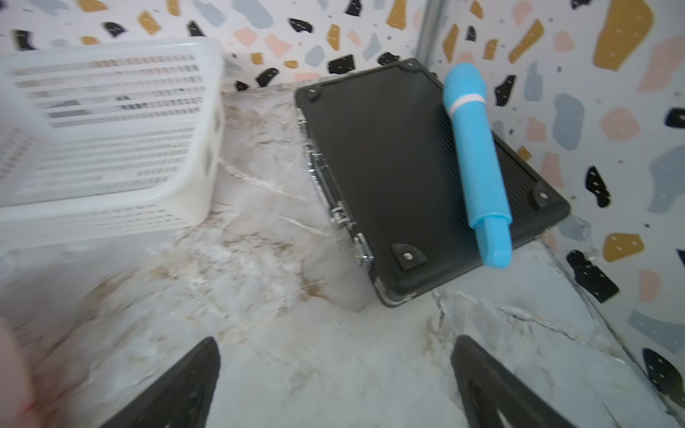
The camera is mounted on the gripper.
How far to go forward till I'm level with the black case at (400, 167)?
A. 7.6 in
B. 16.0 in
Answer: A
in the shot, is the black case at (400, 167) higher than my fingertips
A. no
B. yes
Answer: B
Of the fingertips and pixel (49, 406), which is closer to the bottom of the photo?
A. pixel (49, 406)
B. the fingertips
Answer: A
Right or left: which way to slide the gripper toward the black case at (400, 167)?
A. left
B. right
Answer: B
